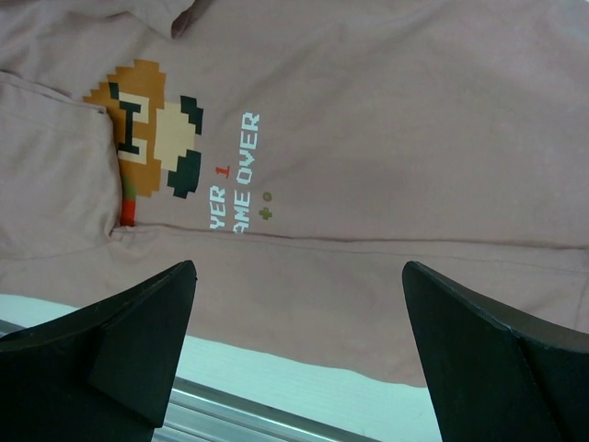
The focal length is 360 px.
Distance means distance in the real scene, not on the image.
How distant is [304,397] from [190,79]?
0.286 metres

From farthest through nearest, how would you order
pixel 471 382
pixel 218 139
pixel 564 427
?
pixel 218 139
pixel 471 382
pixel 564 427

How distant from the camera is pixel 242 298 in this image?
31.3 cm

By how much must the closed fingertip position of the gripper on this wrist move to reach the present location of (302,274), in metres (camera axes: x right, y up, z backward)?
(0.002, -0.022, -0.149)

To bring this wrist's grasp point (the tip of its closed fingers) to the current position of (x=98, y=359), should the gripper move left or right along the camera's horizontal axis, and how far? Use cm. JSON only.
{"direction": "left", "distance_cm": 4.3}

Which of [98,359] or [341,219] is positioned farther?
[341,219]

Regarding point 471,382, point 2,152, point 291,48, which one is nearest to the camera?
point 471,382

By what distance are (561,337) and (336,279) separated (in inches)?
8.80

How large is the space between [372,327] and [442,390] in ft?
0.625

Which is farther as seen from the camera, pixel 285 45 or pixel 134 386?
pixel 285 45

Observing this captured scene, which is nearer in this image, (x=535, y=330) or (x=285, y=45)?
(x=535, y=330)

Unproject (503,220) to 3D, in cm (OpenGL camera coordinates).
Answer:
(14.6, 0.5, -25.9)

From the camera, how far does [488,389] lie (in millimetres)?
83

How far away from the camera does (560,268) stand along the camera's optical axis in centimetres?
26.0

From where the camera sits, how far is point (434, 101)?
0.818 ft

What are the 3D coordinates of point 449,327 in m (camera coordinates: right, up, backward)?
(0.043, -0.029, -0.104)

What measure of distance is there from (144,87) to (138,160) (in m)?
0.059

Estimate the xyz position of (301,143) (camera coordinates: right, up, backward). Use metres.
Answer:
(0.000, 0.063, -0.273)

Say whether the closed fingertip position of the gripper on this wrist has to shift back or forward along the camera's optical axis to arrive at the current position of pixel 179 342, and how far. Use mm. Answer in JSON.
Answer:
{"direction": "back", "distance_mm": 19}

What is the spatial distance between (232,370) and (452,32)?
32.4cm

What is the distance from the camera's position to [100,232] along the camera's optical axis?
1.064 ft

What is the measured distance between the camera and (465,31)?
23.6 centimetres

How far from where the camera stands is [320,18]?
0.249m

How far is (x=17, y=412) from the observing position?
0.060m

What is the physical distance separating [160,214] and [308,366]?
0.184 meters

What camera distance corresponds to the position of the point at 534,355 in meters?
0.066

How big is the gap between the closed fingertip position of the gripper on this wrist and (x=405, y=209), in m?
0.148
